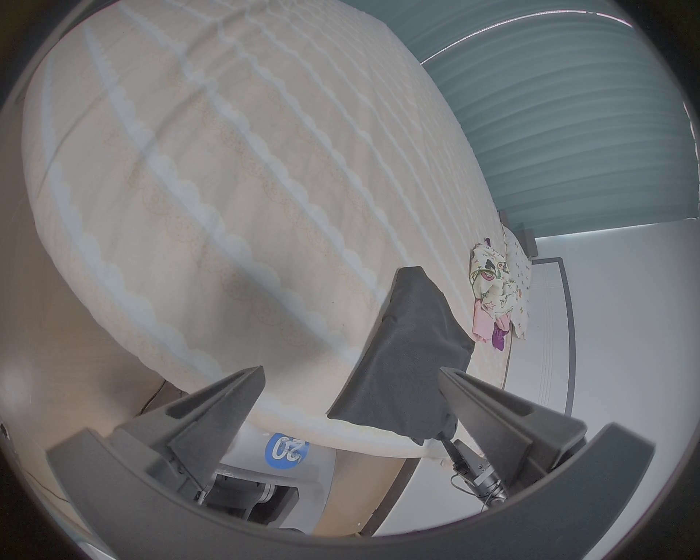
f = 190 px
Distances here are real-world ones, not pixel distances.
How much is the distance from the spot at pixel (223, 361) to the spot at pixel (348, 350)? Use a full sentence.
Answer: Measured point to point, the spot at pixel (223, 361) and the spot at pixel (348, 350) are 11.1 centimetres apart.
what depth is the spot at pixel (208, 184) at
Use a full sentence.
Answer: From the viewpoint of this photo, the spot at pixel (208, 184) is 10.8 centimetres away.
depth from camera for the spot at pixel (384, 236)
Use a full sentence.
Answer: Seen from the camera, the spot at pixel (384, 236) lies at a depth of 22.8 centimetres.
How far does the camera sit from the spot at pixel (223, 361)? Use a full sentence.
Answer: In camera coordinates, the spot at pixel (223, 361) has a depth of 11.1 centimetres.
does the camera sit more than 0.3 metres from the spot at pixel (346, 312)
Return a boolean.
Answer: False
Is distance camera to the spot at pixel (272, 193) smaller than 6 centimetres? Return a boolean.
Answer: False
